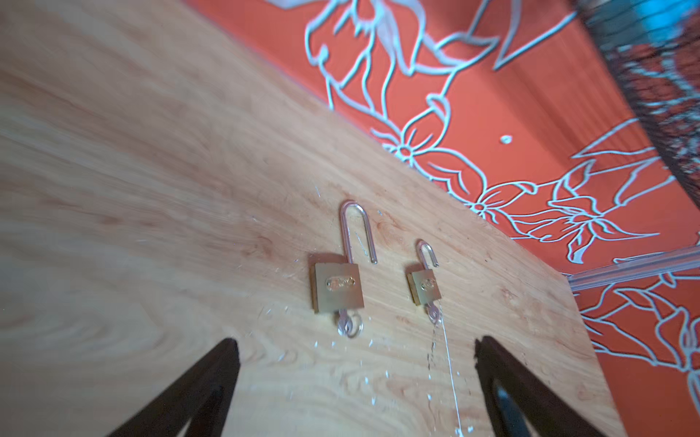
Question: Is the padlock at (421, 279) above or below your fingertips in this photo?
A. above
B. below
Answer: A

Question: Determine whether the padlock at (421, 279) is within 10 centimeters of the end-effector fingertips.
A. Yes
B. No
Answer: B

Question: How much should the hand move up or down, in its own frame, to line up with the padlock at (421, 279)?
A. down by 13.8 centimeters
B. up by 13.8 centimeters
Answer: A

